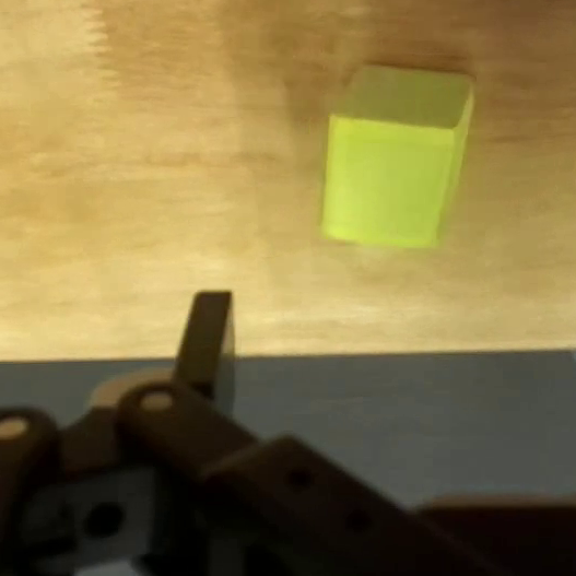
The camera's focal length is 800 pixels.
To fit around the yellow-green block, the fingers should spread 0.030 meters.
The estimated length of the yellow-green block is 0.044 meters.
